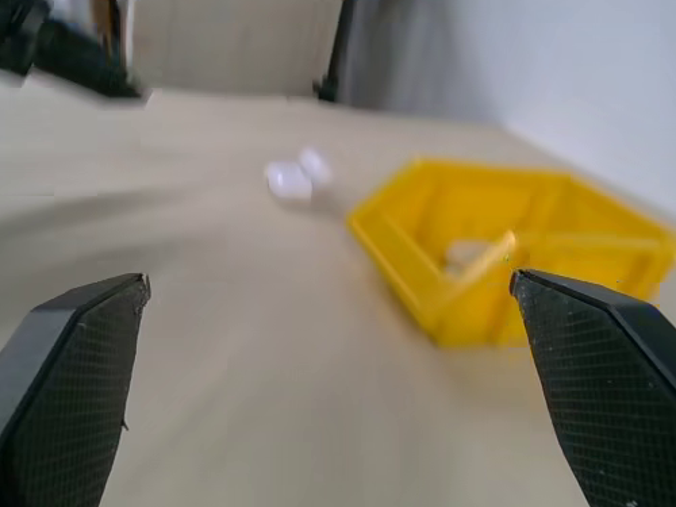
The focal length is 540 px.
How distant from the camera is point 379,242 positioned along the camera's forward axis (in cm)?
34.4

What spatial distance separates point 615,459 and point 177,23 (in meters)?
1.016

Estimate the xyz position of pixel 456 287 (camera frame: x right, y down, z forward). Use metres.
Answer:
(0.061, 0.018, 0.281)

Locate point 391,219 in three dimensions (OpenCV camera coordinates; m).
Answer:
(0.036, -0.023, 0.372)

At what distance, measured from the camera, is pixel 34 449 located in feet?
0.192

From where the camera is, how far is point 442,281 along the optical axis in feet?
0.946

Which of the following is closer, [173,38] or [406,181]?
[406,181]

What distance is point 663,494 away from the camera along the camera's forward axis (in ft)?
0.212

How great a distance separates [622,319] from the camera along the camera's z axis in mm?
75

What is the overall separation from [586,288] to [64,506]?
8.2cm

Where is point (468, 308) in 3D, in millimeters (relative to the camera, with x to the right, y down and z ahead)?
(69, 30, 289)

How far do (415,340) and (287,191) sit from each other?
199 millimetres

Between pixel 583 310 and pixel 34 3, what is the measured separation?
34.1cm

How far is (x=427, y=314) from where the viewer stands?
0.951 ft

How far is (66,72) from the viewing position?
1.070ft

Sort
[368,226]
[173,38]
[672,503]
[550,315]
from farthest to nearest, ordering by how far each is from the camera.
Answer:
1. [173,38]
2. [368,226]
3. [550,315]
4. [672,503]

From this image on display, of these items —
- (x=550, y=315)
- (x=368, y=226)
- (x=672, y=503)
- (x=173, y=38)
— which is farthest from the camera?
(x=173, y=38)

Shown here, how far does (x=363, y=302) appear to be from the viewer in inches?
13.00

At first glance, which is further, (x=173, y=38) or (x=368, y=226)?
(x=173, y=38)

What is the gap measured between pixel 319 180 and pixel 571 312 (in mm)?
399

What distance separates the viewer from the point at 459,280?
28.2cm

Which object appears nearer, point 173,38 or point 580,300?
point 580,300
